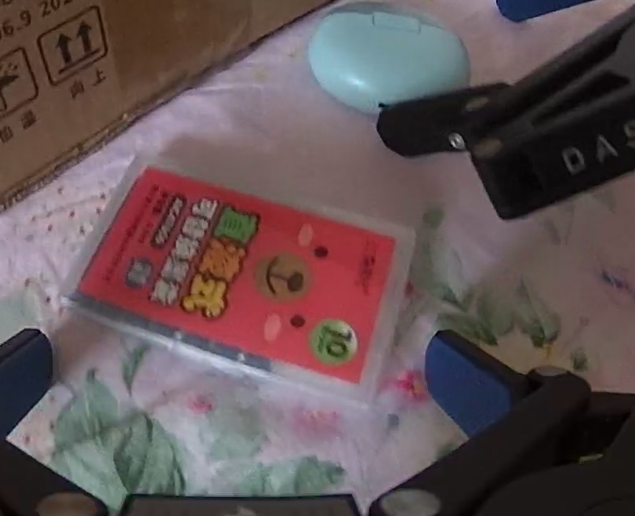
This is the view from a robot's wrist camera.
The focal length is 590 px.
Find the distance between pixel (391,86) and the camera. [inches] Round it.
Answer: about 7 inches
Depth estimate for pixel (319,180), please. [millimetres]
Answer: about 184 millimetres
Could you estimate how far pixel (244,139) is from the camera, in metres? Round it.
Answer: about 0.19 metres
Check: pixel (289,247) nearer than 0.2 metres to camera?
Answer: yes
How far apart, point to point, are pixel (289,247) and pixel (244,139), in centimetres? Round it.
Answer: about 5 centimetres
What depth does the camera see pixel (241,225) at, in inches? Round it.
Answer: about 6 inches
